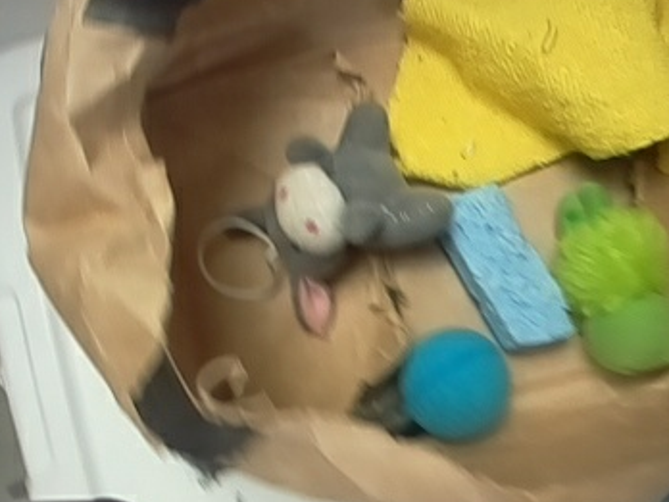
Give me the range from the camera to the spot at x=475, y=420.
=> 22.1cm or so.
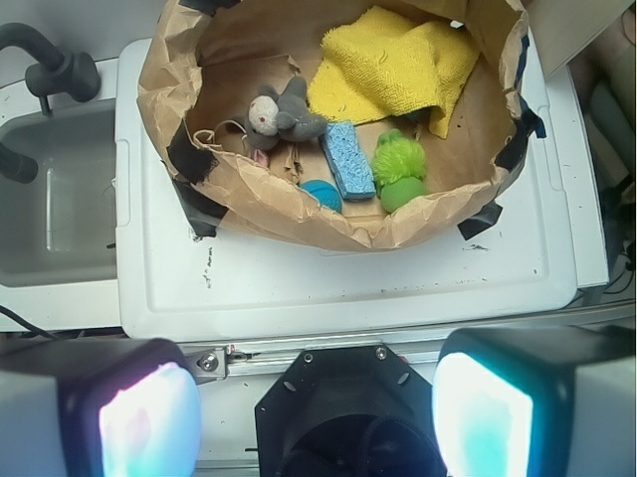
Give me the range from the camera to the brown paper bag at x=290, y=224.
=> 17.5cm or so.
